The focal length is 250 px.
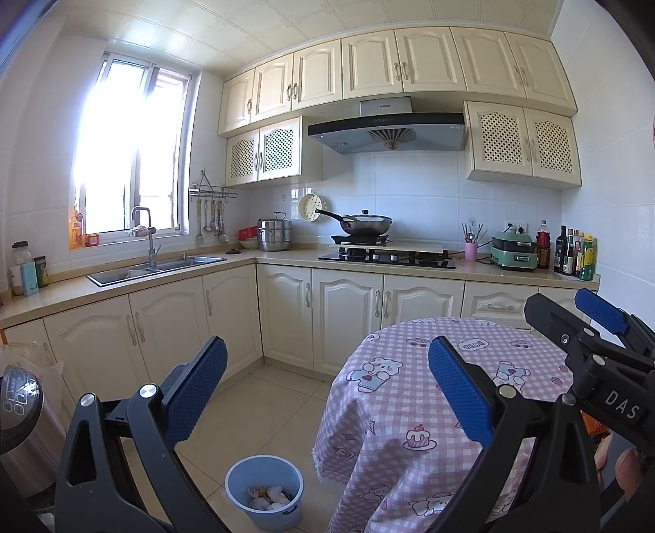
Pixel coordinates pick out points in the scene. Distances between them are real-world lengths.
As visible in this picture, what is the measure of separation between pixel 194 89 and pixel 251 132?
2.202ft

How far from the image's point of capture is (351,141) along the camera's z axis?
1487 millimetres

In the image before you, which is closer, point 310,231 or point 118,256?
point 118,256

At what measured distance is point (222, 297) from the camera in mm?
1332

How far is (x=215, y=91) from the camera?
5.371ft

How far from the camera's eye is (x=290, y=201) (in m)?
2.066

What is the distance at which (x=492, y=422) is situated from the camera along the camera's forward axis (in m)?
0.063

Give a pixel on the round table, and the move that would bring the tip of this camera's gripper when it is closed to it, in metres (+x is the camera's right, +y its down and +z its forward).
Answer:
(409, 410), offset (0.137, 0.203, 0.226)

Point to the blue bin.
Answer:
(264,492)

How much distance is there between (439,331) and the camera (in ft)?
2.179

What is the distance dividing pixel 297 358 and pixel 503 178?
1750 mm

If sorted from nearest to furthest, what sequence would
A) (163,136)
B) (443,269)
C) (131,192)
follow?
(443,269) → (131,192) → (163,136)

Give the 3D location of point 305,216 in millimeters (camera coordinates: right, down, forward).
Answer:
(-174, -403, 1995)

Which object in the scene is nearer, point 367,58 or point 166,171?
point 367,58

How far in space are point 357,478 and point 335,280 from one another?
1.057 m

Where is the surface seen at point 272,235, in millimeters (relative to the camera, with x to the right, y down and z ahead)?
(-409, -234, 1861)

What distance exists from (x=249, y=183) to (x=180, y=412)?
2.040m

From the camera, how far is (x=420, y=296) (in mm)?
1174

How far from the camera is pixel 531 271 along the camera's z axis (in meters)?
1.033
